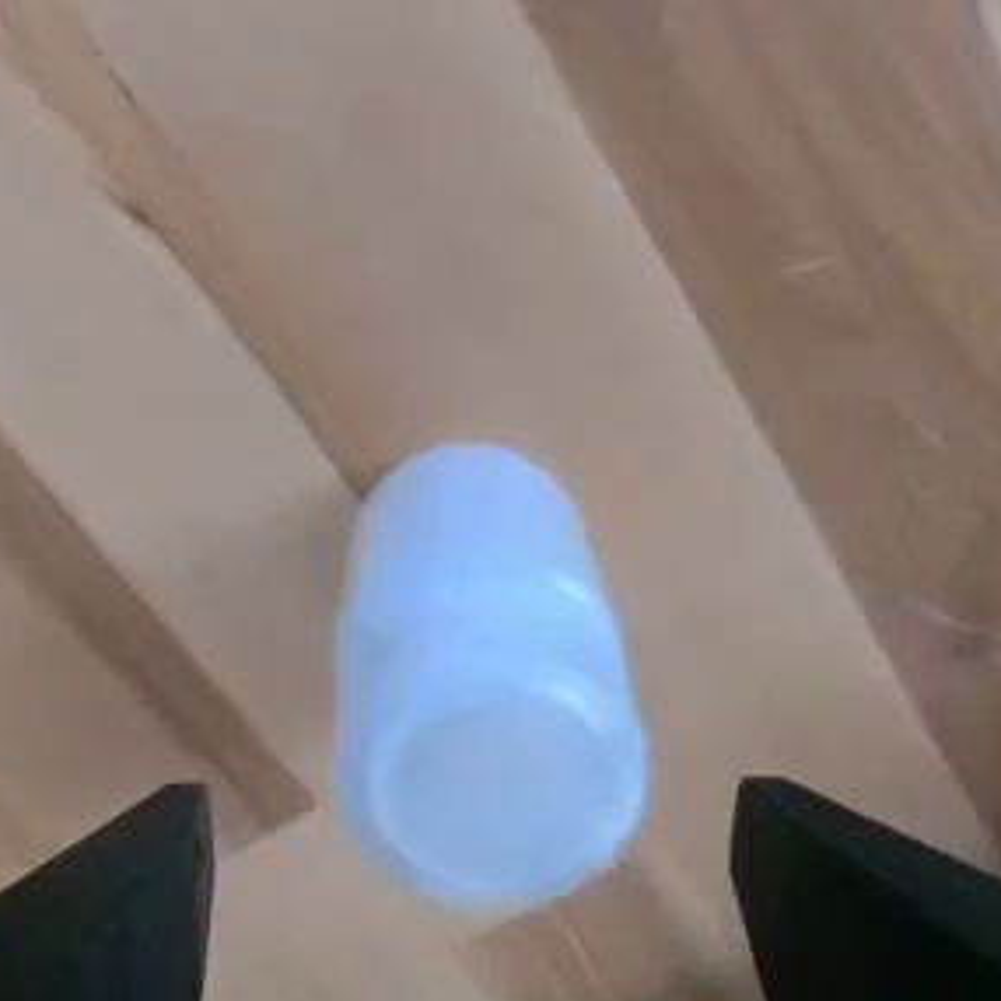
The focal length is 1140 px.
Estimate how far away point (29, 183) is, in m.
0.145
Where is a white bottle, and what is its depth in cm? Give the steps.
Location: (488, 684)
Opposite edges: (337, 680), (631, 680)
Size in the image = 631 − 337 = 294 px
Physical size ≈ 3.0 cm
Depth = focal length × physical size / size in the image = 1140 × 3.0 / 294 = 11.6 cm
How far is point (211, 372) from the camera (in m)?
0.156
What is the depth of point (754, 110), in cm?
13.9
